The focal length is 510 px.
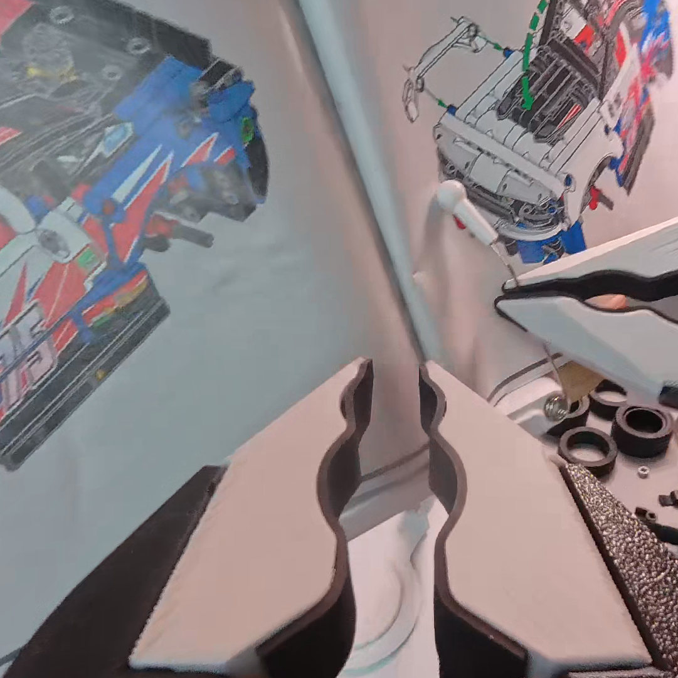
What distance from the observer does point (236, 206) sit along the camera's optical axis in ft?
0.504

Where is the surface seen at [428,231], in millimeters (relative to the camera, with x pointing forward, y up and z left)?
(177, 34, -32)

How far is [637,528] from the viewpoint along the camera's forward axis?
72 mm

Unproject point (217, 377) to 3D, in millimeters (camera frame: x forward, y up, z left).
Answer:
(153, -13, 34)

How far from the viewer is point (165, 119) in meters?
0.148

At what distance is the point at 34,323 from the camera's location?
13.9cm

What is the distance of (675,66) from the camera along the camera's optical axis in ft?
0.779

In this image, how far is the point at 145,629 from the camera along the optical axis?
0.065 metres

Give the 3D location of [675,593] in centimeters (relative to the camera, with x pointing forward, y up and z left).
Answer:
(6.1, -3.6, -4.8)

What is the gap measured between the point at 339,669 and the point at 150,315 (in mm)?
107

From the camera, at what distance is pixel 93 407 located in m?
0.143

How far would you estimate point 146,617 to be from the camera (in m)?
0.067

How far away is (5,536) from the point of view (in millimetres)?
135
